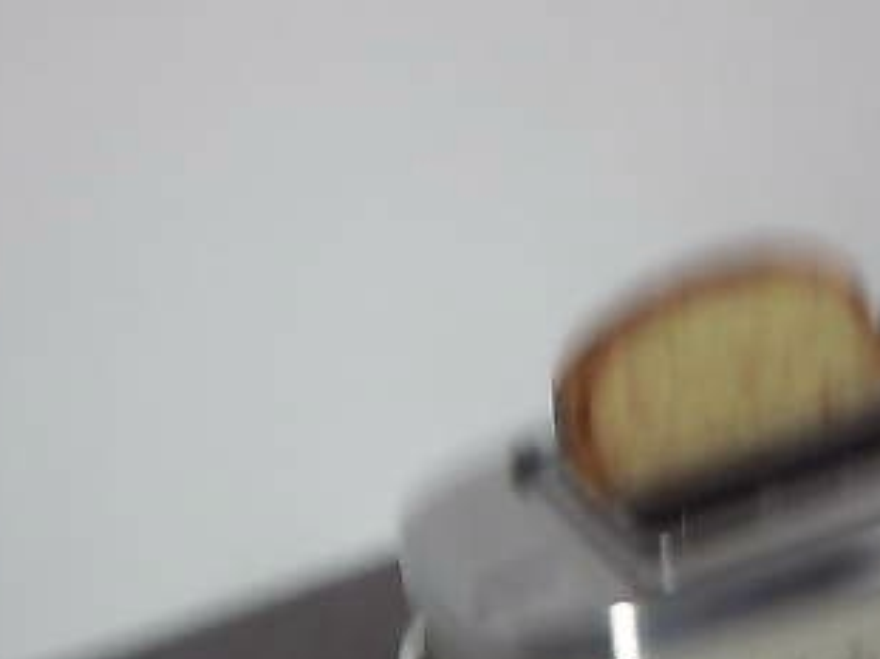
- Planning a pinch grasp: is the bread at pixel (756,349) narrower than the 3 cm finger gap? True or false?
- false
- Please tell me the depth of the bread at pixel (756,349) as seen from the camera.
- 15.3 in or so.
